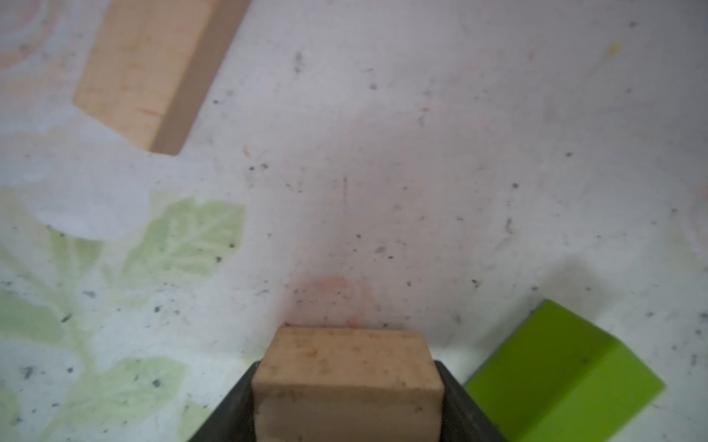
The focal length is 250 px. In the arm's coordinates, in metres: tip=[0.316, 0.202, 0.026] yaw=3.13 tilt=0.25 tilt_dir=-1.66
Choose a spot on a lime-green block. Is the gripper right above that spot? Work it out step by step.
Lime-green block: at (564, 384)
Where the gripper would land: (344, 375)
Offset right in the image ≈ 0.079 m
Offset up in the image ≈ 0.002 m
Image right, in the arm's axes = (cos(yaw), sin(yaw)) = (cos(3.13), sin(3.13)) = (-1.000, 0.012)
Image up, in the arm's axes = (-sin(yaw), cos(yaw)) = (-0.012, -1.000)
Move = offset right · image right + offset up · image up = 0.079 · (-1.000, 0.012) + 0.002 · (-0.012, -1.000) = (-0.079, -0.001) m
Goal = tip + move = (0.316, 0.202) + (-0.079, -0.001) = (0.237, 0.201) m
Distance to move = √((-0.079)² + (-0.001)²) = 0.079 m
Lined up (within 0.02 m)? 0.079 ≥ 0.02, so no
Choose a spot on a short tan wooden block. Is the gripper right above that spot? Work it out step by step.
Short tan wooden block: at (343, 384)
Where the gripper would land: (344, 375)
Offset right in the image ≈ -0.001 m
Offset up in the image ≈ 0.011 m (measured in the arm's xy plane; from this camera angle, the point appears below the landing spot)
Image right, in the arm's axes = (cos(yaw), sin(yaw)) = (cos(3.13), sin(3.13)) = (-1.000, 0.012)
Image up, in the arm's axes = (-sin(yaw), cos(yaw)) = (-0.012, -1.000)
Move = offset right · image right + offset up · image up = -0.001 · (-1.000, 0.012) + 0.011 · (-0.012, -1.000) = (0.001, -0.011) m
Goal = tip + move = (0.316, 0.202) + (0.001, -0.011) = (0.317, 0.191) m
Distance to move = √(0.001² + (-0.011)²) = 0.011 m
Lined up (within 0.02 m)? 0.011 < 0.02, so yes
